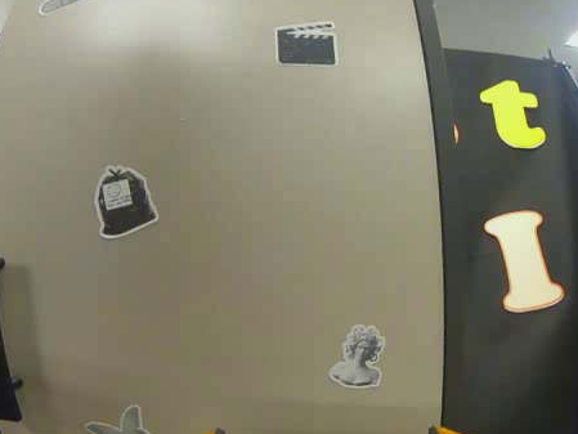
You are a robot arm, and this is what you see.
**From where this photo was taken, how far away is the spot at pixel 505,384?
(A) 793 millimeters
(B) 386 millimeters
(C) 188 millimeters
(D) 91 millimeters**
A

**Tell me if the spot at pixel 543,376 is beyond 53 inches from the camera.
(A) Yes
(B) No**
B

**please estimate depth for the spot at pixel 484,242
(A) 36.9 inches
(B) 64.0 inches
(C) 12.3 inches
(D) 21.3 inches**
A

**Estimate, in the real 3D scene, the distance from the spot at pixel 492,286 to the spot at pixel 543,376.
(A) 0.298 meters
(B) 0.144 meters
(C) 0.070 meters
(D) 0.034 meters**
A

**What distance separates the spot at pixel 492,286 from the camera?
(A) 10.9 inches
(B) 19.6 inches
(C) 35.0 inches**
C

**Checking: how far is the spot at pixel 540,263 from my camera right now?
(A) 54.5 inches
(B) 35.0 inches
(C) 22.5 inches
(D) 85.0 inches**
B

